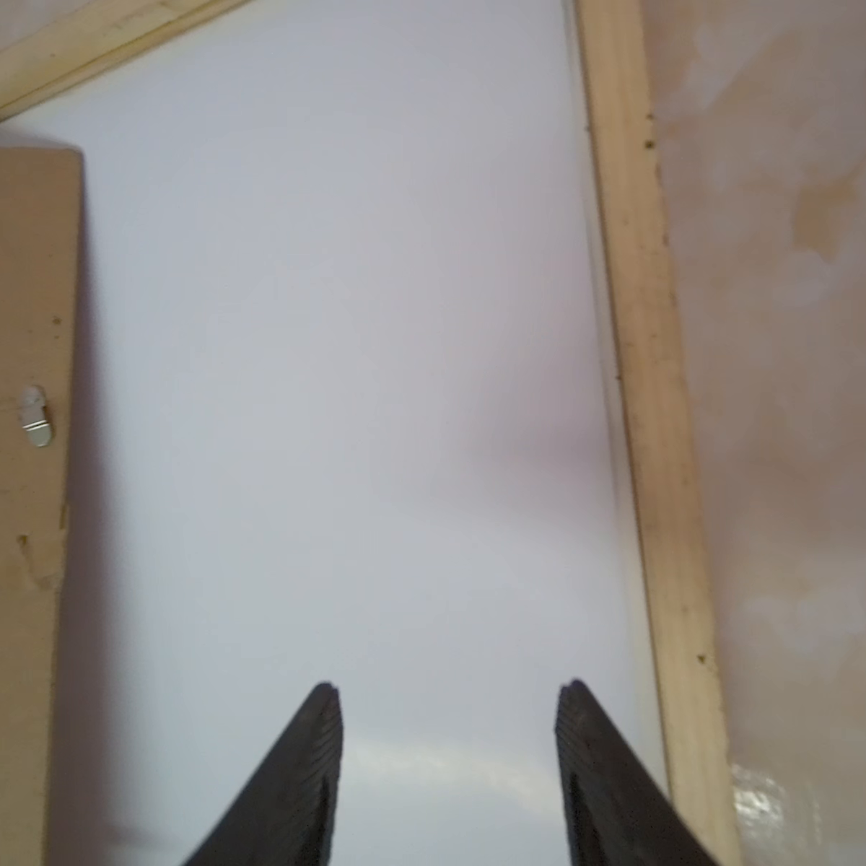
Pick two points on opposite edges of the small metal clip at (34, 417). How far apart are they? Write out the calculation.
Physical size ≈ 2.4 cm
Edge pixels: (27, 386), (41, 446)
Apparent size = √((41 − 27)² + (446 − 386)²) = 62 px
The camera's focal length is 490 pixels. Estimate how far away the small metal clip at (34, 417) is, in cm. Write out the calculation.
Depth = focal length × physical size / apparent size = 490 × 2.4 / 62 = 19.0 cm
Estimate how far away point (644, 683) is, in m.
0.15
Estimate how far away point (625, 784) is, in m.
0.07
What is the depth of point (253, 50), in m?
0.19
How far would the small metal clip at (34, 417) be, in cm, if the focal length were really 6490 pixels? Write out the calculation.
Depth = focal length × physical size / apparent size = 6490 × 2.4 / 62 = 251.2 cm
